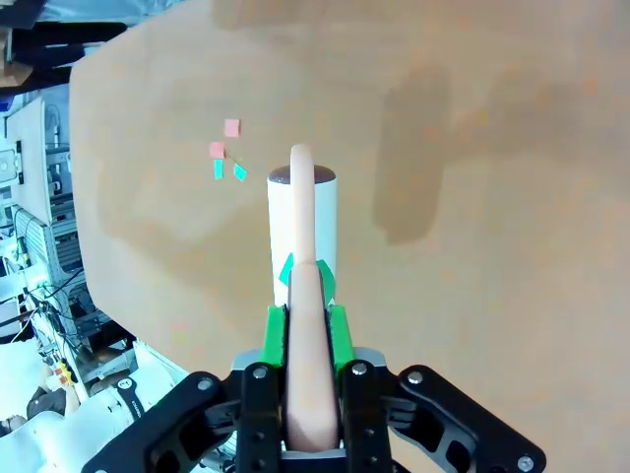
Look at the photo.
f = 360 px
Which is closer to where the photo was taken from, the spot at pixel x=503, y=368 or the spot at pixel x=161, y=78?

The spot at pixel x=503, y=368

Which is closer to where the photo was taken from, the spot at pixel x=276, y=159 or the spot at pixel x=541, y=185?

The spot at pixel x=541, y=185

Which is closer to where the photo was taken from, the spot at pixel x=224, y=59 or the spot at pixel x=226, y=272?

The spot at pixel x=224, y=59

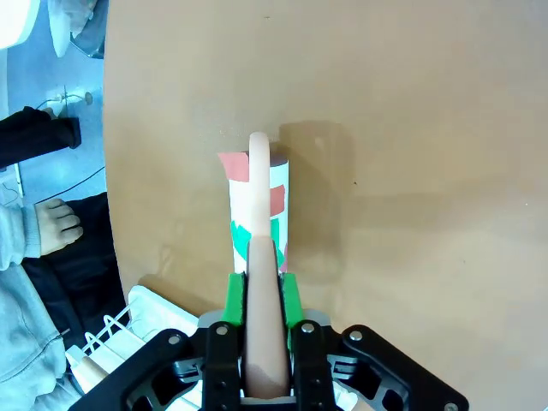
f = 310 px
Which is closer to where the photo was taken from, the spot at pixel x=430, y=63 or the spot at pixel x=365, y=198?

The spot at pixel x=430, y=63

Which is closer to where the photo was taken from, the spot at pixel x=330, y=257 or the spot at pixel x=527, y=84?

The spot at pixel x=527, y=84

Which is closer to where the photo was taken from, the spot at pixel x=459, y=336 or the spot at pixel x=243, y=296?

The spot at pixel x=243, y=296

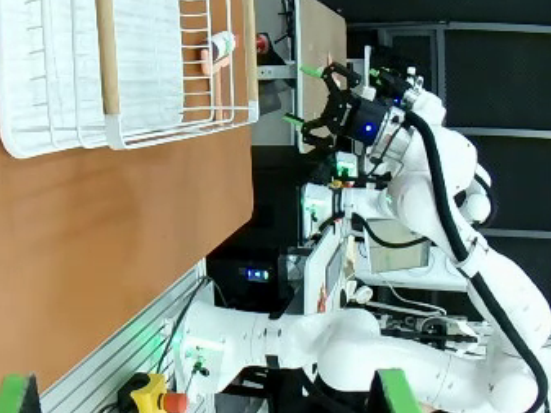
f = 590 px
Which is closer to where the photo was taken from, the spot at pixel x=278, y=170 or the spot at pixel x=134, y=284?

The spot at pixel x=134, y=284

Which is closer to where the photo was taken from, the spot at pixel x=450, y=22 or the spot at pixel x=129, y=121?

The spot at pixel x=129, y=121

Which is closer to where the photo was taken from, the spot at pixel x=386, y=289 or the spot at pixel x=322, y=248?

The spot at pixel x=322, y=248

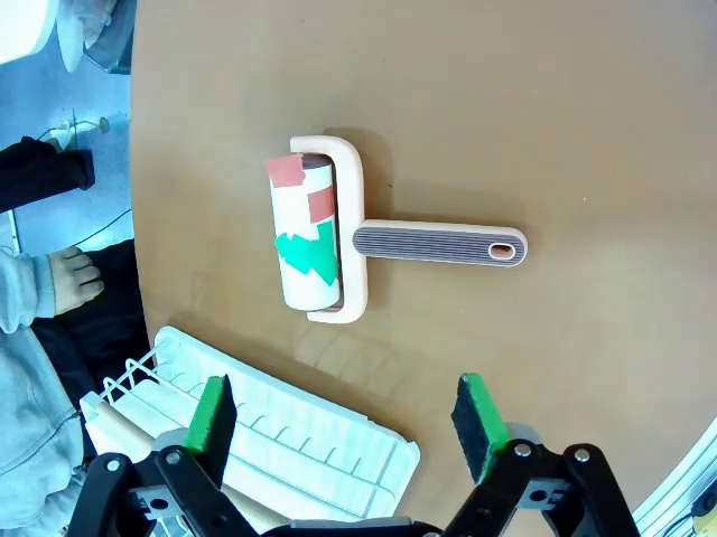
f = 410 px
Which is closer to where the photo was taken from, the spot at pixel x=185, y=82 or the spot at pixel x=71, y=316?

The spot at pixel x=185, y=82

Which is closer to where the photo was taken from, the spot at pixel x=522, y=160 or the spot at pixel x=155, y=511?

The spot at pixel x=155, y=511

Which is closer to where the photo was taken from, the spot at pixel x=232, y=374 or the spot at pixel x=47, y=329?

The spot at pixel x=232, y=374

